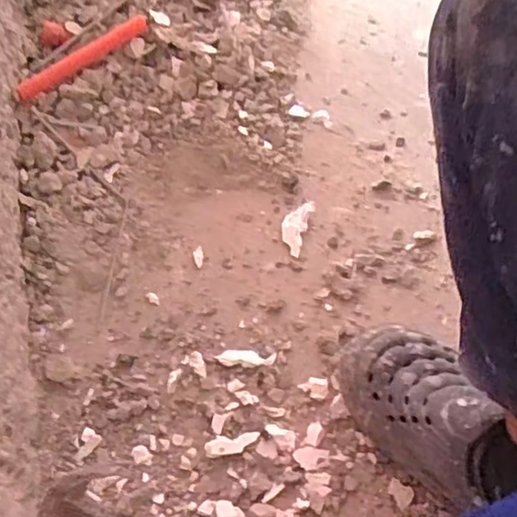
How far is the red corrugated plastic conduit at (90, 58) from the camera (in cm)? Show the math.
Edge pixels: (17, 98), (147, 21)
Physical size ~ 19.4 cm
Size in the image = sqrt((147 - 17)**2 + (98 - 21)**2) = 151 px
Focal length ~ 640 px
Distance = focal length * physical size / size in the image = 640 * 19.4 / 151 = 82.2 cm
